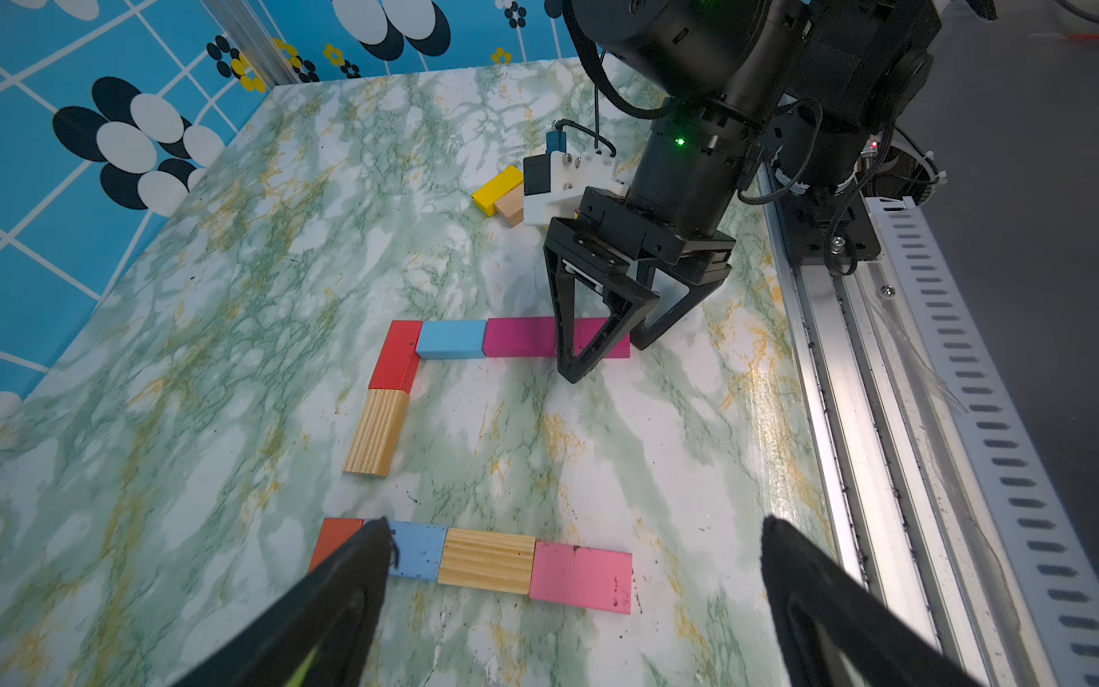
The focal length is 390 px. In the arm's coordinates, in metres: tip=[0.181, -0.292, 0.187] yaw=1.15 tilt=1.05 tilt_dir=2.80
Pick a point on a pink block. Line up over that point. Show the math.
Pink block: pixel (577, 576)
Going straight down, the gripper lands at: (607, 569)
Offset right in the picture ≈ -0.018 m
Offset up in the picture ≈ -0.003 m
Picture right, in the arm's axes = (cos(yaw), sin(yaw)) = (cos(1.15), sin(1.15)) = (0.408, 0.913)
Picture up, in the arm's axes = (-sin(yaw), cos(yaw)) = (-0.913, 0.408)
Move = offset right × picture right + offset up × picture up = -0.018 × (0.408, 0.913) + (-0.003) × (-0.913, 0.408) = (-0.005, -0.018) m
New position = tip + move = (0.181, -0.292) + (-0.005, -0.018) = (0.176, -0.310) m
Length of the move = √((-0.005)² + (-0.018)²) = 0.019 m
Lined up before moving (within 0.02 m)? 0.019 < 0.02, so yes
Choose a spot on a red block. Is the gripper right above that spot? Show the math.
Red block: pixel (398, 361)
Going straight down, the gripper lands at: (607, 569)
Offset right in the picture ≈ -0.164 m
Offset up in the picture ≈ 0.140 m
Picture right, in the arm's axes = (cos(yaw), sin(yaw)) = (cos(1.15), sin(1.15)) = (0.408, 0.913)
Picture up, in the arm's axes = (-sin(yaw), cos(yaw)) = (-0.913, 0.408)
Move = offset right × picture right + offset up × picture up = -0.164 × (0.408, 0.913) + 0.140 × (-0.913, 0.408) = (-0.195, -0.093) m
New position = tip + move = (0.181, -0.292) + (-0.195, -0.093) = (-0.014, -0.385) m
Length of the move = √((-0.195)² + (-0.093)²) = 0.216 m
Lined up (within 0.02 m)? 0.216 ≥ 0.02, so no
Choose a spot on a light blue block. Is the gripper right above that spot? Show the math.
Light blue block: pixel (452, 339)
Going straight down, the gripper lands at: (607, 569)
Offset right in the picture ≈ -0.120 m
Offset up in the picture ≈ 0.157 m
Picture right, in the arm's axes = (cos(yaw), sin(yaw)) = (cos(1.15), sin(1.15)) = (0.408, 0.913)
Picture up, in the arm's axes = (-sin(yaw), cos(yaw)) = (-0.913, 0.408)
Move = offset right × picture right + offset up × picture up = -0.120 × (0.408, 0.913) + 0.157 × (-0.913, 0.408) = (-0.192, -0.046) m
New position = tip + move = (0.181, -0.292) + (-0.192, -0.046) = (-0.011, -0.338) m
Length of the move = √((-0.192)² + (-0.046)²) = 0.197 m
Lined up (within 0.02 m)? 0.197 ≥ 0.02, so no
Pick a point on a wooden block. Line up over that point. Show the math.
Wooden block: pixel (486, 559)
Going straight down, the gripper lands at: (607, 569)
Offset right in the picture ≈ -0.075 m
Offset up in the picture ≈ 0.006 m
Picture right, in the arm's axes = (cos(yaw), sin(yaw)) = (cos(1.15), sin(1.15)) = (0.408, 0.913)
Picture up, in the arm's axes = (-sin(yaw), cos(yaw)) = (-0.913, 0.408)
Move = offset right × picture right + offset up × picture up = -0.075 × (0.408, 0.913) + 0.006 × (-0.913, 0.408) = (-0.036, -0.066) m
New position = tip + move = (0.181, -0.292) + (-0.036, -0.066) = (0.145, -0.358) m
Length of the move = √((-0.036)² + (-0.066)²) = 0.075 m
Lined up before moving (within 0.02 m)? 0.075 ≥ 0.02, so no
